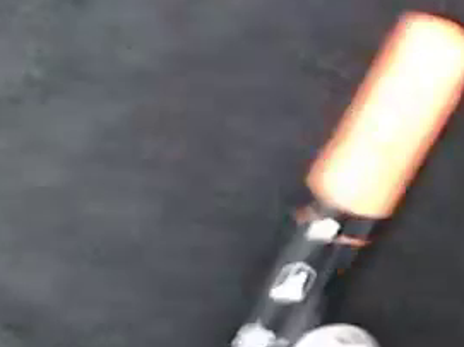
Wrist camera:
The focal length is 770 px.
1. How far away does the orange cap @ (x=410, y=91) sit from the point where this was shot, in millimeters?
That's 100 mm.
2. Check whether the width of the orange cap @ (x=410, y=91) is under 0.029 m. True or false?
true
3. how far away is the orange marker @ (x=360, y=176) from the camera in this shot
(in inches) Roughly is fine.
That's 4 in.
